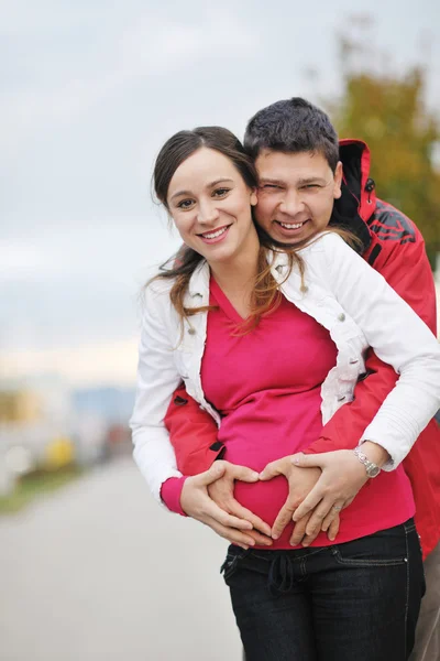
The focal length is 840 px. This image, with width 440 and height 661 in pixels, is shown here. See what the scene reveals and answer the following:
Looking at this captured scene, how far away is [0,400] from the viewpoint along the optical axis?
11.3 metres

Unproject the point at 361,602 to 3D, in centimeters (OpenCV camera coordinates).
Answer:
(34, 66, 202)

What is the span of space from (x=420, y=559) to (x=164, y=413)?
81 cm

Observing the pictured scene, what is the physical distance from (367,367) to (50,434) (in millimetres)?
9449

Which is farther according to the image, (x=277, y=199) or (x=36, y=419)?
(x=36, y=419)

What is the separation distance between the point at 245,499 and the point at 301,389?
310 mm

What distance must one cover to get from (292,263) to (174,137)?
0.47 m

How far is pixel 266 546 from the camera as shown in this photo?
6.93ft

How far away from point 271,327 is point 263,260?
8.0 inches

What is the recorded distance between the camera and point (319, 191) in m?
2.28

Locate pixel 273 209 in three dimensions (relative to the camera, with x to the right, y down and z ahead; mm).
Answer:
(145, -327, 2270)

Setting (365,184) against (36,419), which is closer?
(365,184)

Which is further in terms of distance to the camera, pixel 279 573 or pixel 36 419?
pixel 36 419

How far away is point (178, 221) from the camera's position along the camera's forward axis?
2207 mm

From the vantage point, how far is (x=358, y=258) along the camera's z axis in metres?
2.11

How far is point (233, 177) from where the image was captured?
2191mm

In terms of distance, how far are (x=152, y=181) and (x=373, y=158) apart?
758 cm

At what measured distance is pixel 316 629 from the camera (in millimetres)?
2102

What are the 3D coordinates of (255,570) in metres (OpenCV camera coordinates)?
(0.09, 0.62, 2.17)

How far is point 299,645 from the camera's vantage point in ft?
6.82

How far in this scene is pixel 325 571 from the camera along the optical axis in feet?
6.75
